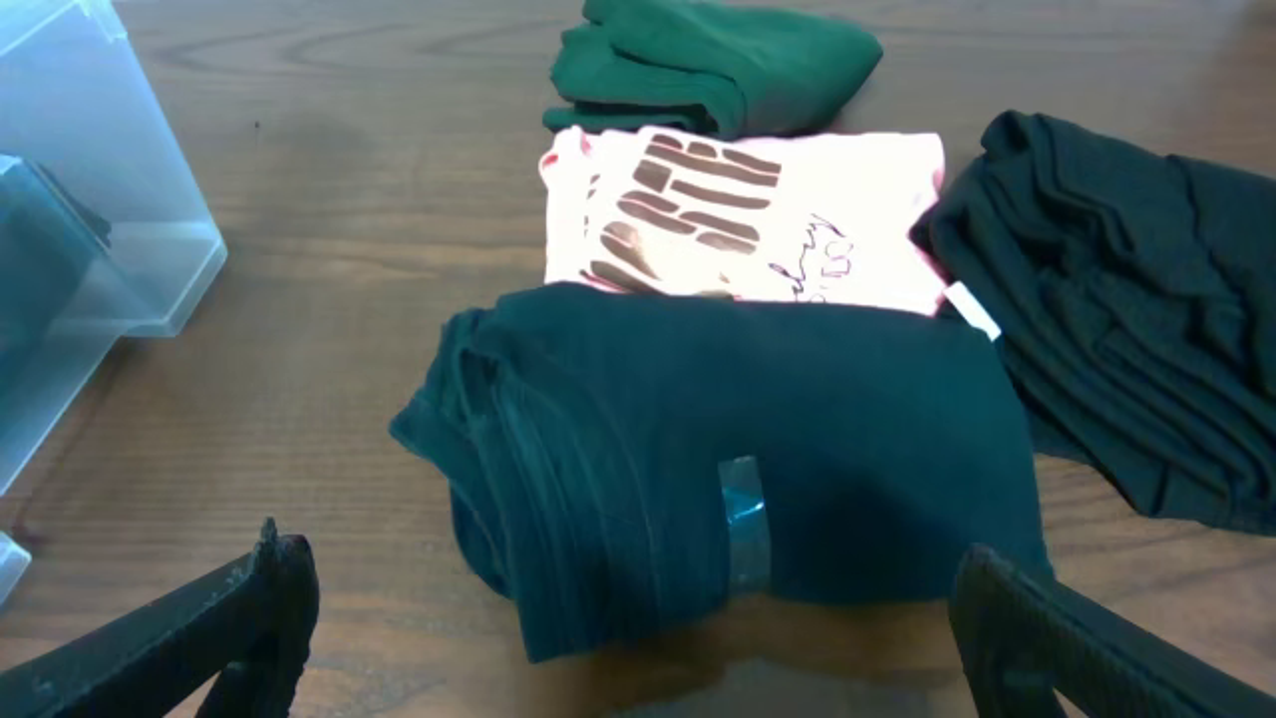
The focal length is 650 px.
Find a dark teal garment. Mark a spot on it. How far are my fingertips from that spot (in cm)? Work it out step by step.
Where the fingertips would meet: pixel (630, 594), depth ≈ 9.5 cm
Dark teal garment: pixel (587, 405), depth ≈ 21.4 cm
Forward = object depth − fingertip depth = 21.4 − 9.5 = 11.9 cm
Right of the fingertips ≈ -1.5 cm
Down from the fingertips ≈ -1.9 cm
Straight-line distance = √(forward² + right² + down²) = √(11.9² + (-1.5)² + (-1.9)²) = 12.1 cm
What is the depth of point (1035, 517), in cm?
19.5
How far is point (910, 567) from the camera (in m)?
0.193
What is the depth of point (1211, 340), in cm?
22.4
